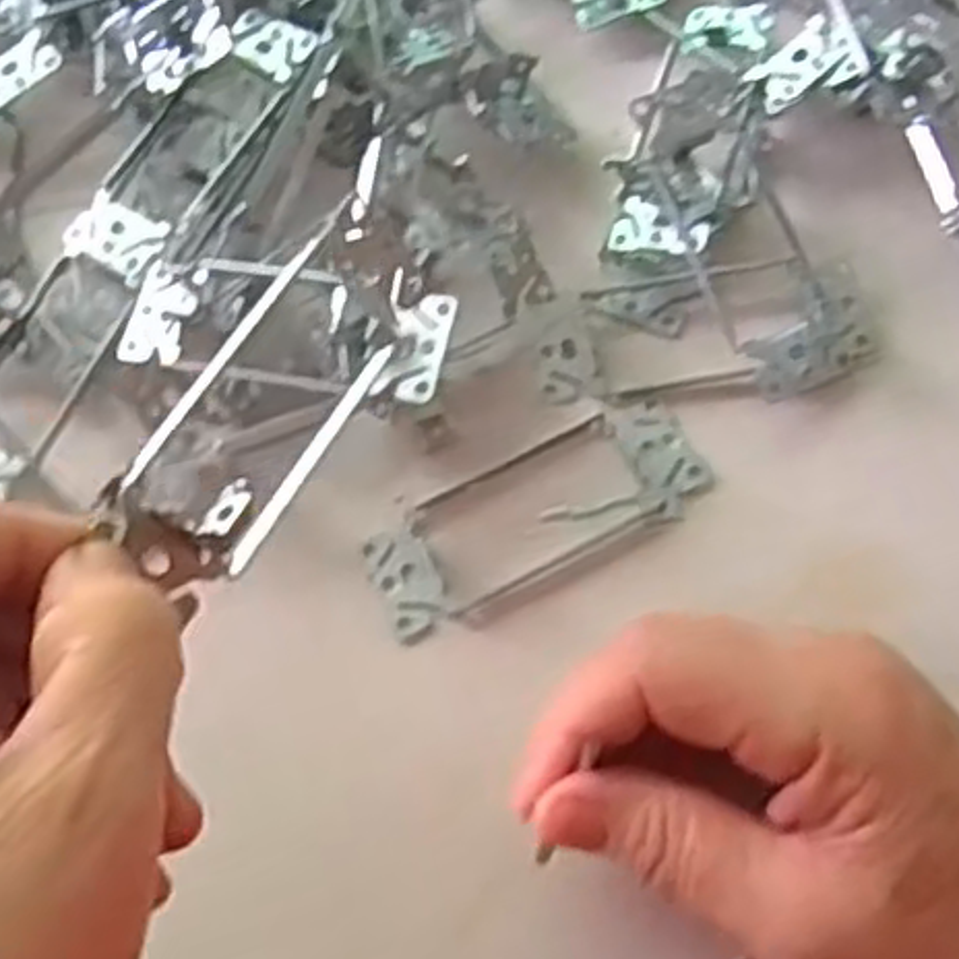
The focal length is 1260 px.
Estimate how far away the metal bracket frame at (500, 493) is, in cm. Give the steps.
Opposite edges: (377, 596), (687, 437)
Physical size ≈ 10.7 cm
Size in pixels = √((687 − 377)² + (596 − 437)²) = 348 px
Distance from the camera = focal length × physical size / size in pixels = 1260 × 10.7 / 348 = 38.7 cm
